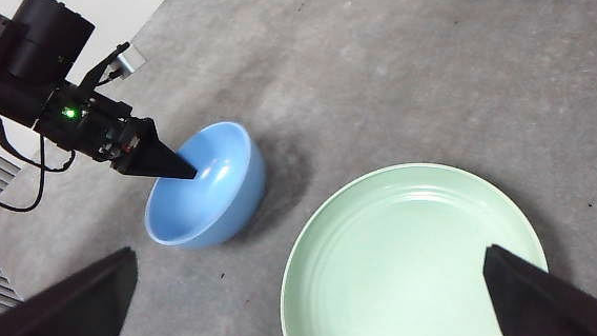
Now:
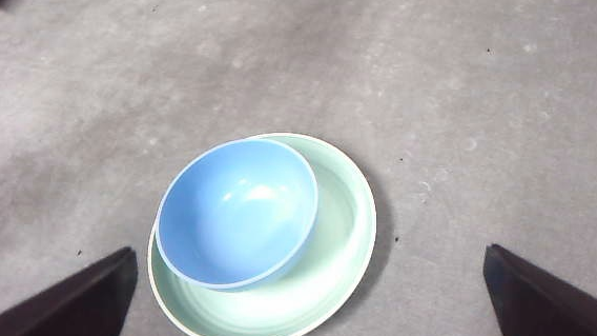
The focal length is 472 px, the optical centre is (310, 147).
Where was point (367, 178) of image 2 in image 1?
[539, 230]
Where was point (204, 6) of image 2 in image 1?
[350, 2]
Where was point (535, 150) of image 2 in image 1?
out of view
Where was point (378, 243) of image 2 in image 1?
hidden
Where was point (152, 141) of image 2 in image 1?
[292, 159]
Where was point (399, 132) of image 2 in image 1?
[589, 165]
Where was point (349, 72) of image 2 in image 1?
[520, 79]
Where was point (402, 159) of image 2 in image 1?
[590, 205]
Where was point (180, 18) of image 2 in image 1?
[324, 17]
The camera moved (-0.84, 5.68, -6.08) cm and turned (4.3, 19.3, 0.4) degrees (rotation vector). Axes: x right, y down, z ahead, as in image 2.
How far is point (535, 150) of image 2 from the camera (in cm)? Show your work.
Match in image 1: out of view, so can't triangulate
Estimated depth: about 42.4 cm
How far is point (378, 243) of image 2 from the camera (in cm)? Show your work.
Match in image 1: hidden, so can't triangulate
Estimated depth: about 40.2 cm
